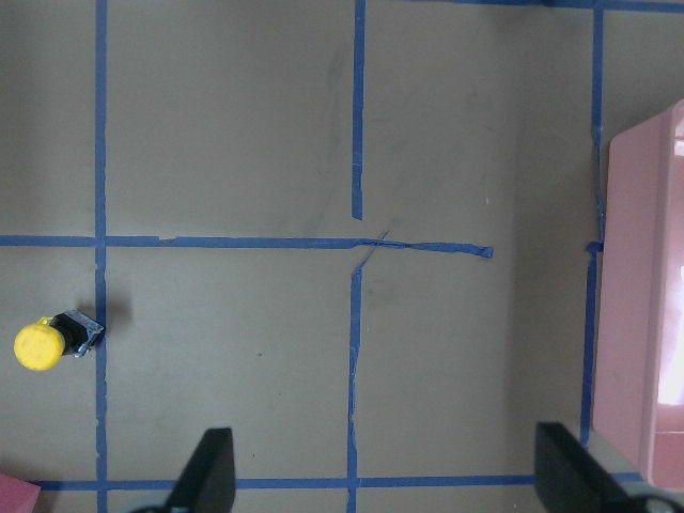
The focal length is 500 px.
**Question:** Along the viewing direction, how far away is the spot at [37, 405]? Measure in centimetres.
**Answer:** 47.5 cm

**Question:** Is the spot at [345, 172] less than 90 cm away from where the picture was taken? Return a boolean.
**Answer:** True

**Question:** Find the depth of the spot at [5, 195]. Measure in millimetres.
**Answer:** 463 mm

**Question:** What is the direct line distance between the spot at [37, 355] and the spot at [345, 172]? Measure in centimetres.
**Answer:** 30.7 cm

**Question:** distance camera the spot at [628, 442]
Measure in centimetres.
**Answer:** 43.4 cm

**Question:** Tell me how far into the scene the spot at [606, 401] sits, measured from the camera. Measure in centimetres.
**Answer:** 47.8 cm

